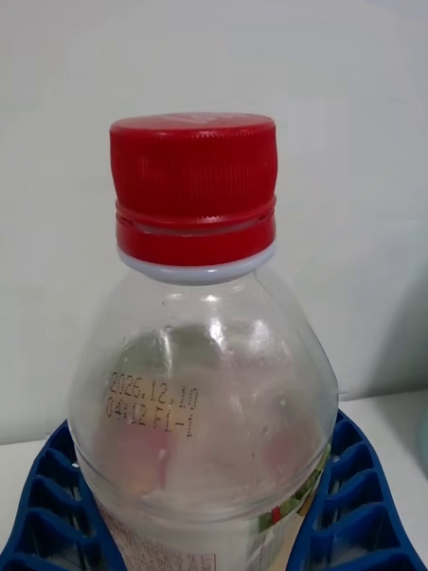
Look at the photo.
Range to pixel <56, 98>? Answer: ~7.4 inches.
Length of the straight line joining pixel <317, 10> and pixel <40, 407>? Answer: ~13.1 inches.
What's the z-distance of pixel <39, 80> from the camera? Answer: ~7.2 inches.
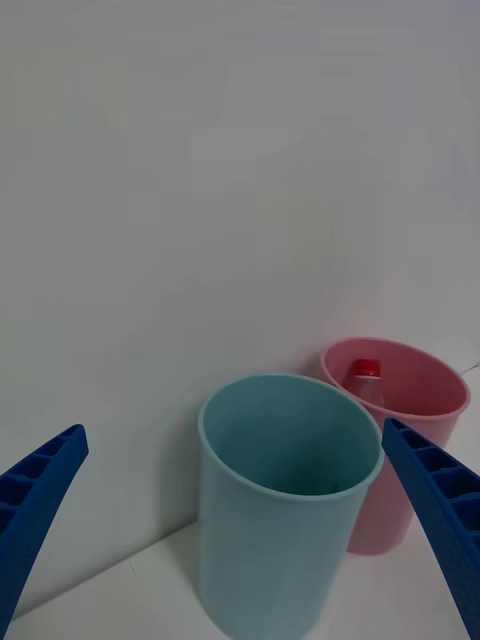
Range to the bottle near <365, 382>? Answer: ~19.4 inches.
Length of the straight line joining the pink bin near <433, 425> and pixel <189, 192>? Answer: ~12.3 inches.
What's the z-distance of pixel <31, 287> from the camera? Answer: ~11.0 inches.
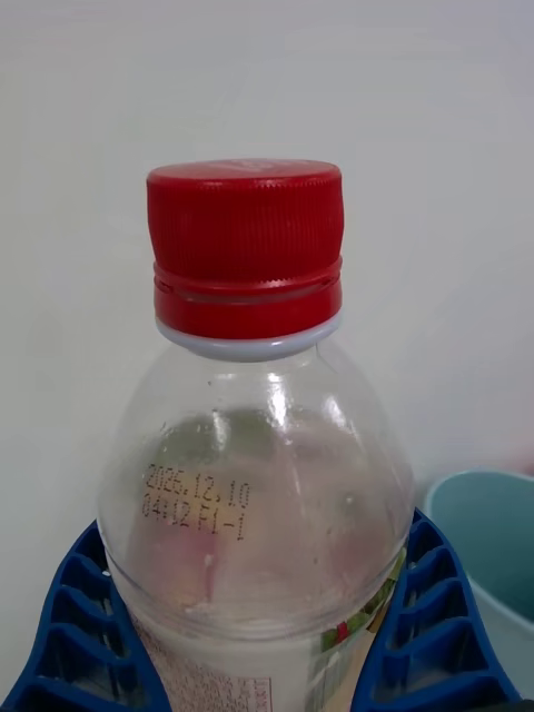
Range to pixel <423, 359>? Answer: ~13.1 inches.
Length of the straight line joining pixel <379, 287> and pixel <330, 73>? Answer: ~5.1 inches.
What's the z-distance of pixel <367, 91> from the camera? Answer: ~9.9 inches.
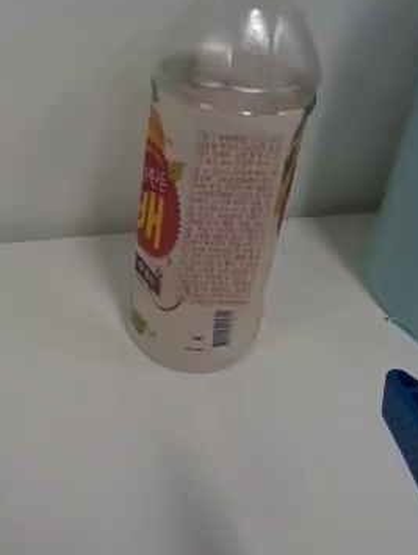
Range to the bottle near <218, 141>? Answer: ~9.1 inches.
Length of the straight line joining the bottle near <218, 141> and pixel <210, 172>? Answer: ~0.6 inches.
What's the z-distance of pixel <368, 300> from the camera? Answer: ~14.6 inches.
